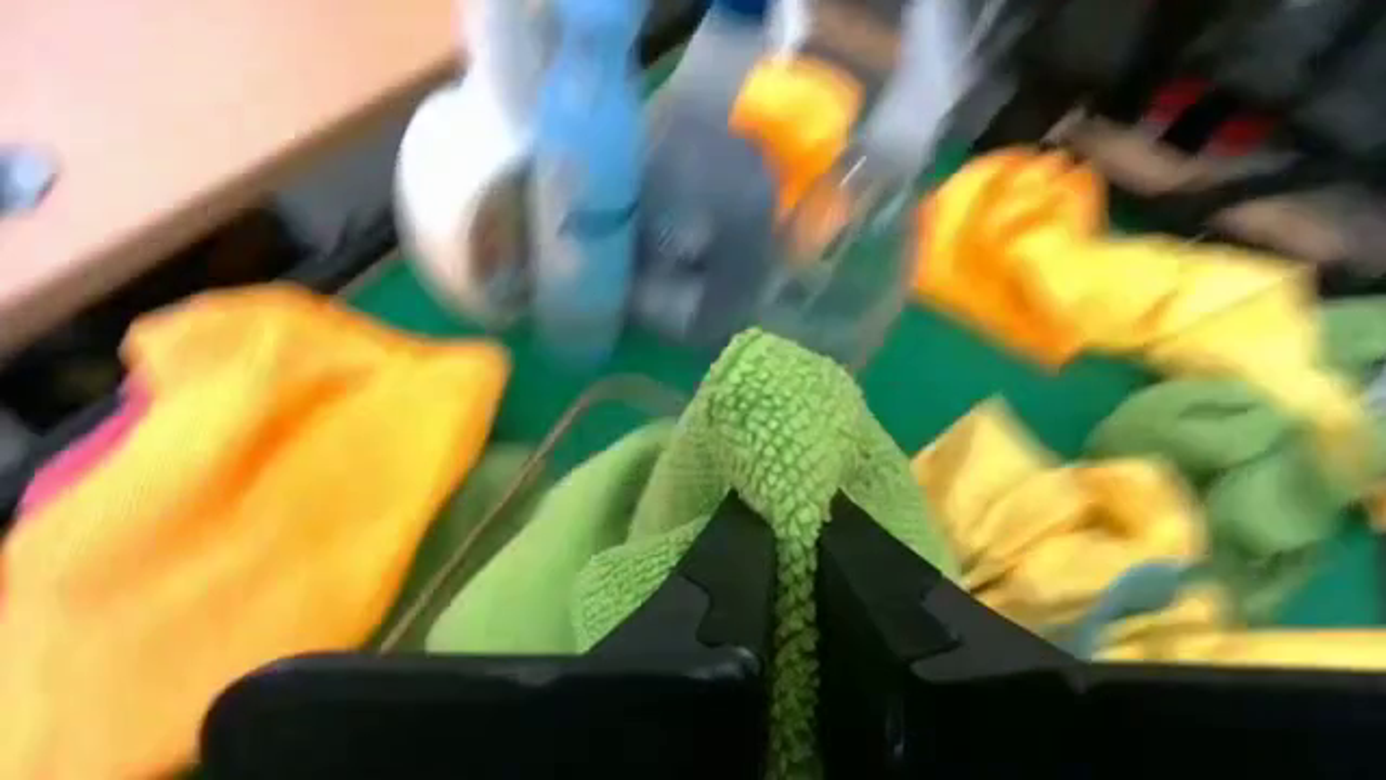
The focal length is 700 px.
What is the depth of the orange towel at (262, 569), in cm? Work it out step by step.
Actual size ≈ 11.2 cm
Edges: (93, 470), (369, 633)
Size in pixels = sqrt((369 - 93)^2 + (633 - 470)^2) = 321 px
Depth = focal length * actual size / size in pixels = 700 * 11.2 / 321 = 24.4 cm
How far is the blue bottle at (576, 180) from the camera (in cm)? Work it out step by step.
Actual size ≈ 5.5 cm
Edges: (531, 180), (637, 182)
Size in pixels = sqrt((637 - 531)^2 + (182 - 180)^2) = 106 px
Depth = focal length * actual size / size in pixels = 700 * 5.5 / 106 = 36.3 cm
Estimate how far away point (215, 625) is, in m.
0.23
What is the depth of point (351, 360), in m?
0.32
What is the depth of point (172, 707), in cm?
21.6
